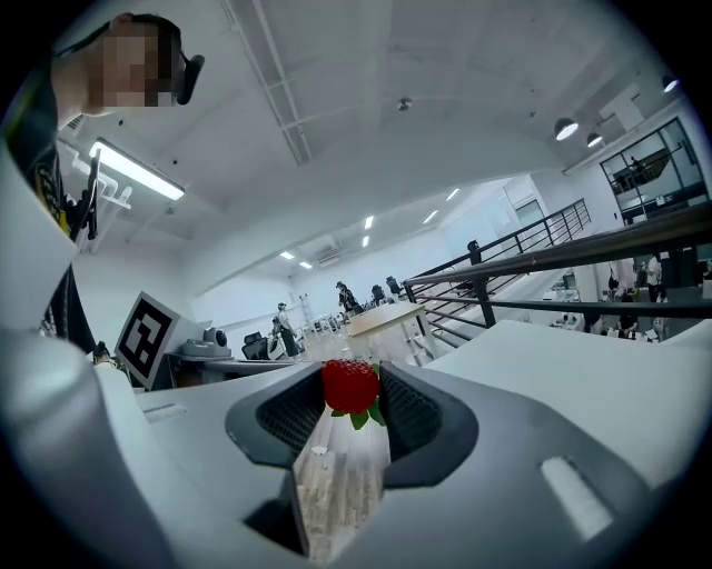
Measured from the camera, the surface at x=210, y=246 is 236.6 centimetres away.
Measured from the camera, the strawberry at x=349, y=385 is 9.1 centimetres away.
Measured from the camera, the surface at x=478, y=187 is 448.2 centimetres away.
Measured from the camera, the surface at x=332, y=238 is 529.2 centimetres away.
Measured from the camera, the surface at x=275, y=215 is 239.6 centimetres away.
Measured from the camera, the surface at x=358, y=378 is 9.2 centimetres away.
